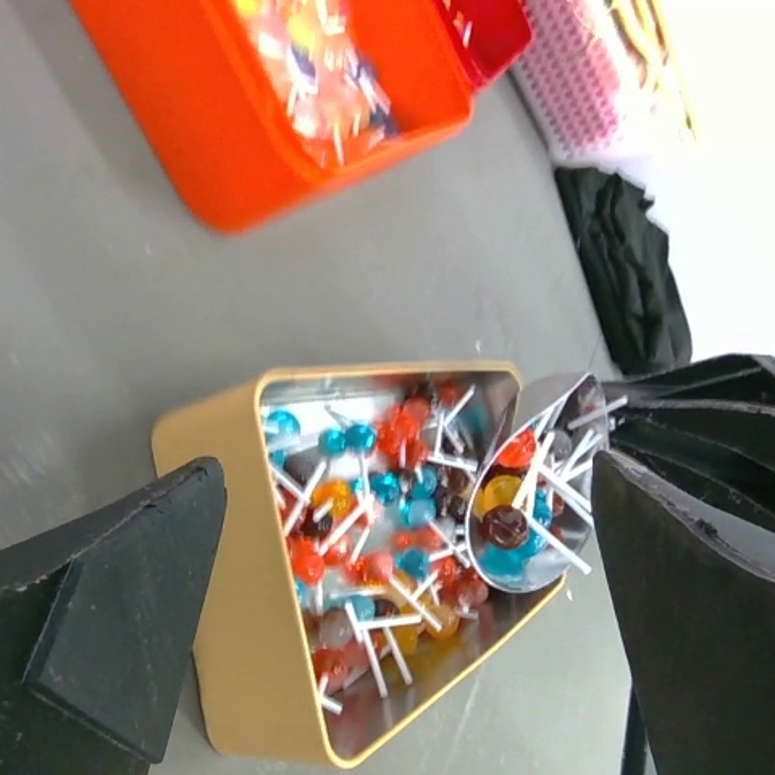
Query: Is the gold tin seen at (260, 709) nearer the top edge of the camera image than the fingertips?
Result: nope
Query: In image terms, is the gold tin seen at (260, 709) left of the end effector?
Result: yep
